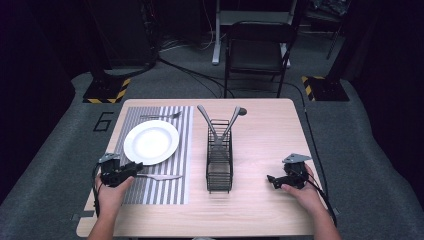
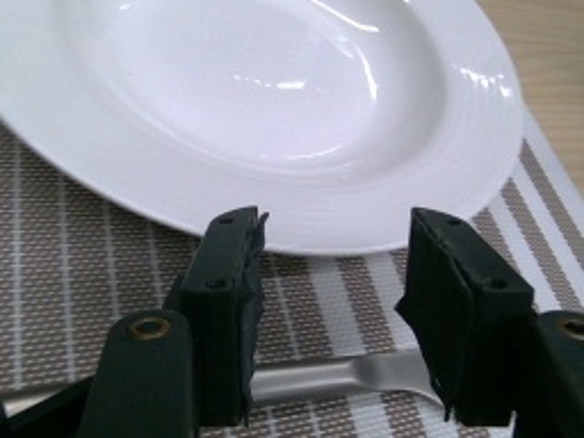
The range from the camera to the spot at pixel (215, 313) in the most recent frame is 7 centimeters.
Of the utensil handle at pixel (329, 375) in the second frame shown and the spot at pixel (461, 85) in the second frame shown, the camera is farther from the spot at pixel (461, 85) in the second frame shown.
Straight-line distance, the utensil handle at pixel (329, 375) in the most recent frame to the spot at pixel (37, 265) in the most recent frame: 9 centimeters.
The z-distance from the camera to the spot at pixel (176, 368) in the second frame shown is 6 centimeters.
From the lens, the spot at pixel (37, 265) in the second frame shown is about 14 centimeters away.
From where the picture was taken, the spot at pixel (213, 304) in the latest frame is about 7 centimeters away.
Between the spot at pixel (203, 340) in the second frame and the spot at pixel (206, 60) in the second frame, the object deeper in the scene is the spot at pixel (206, 60) in the second frame.
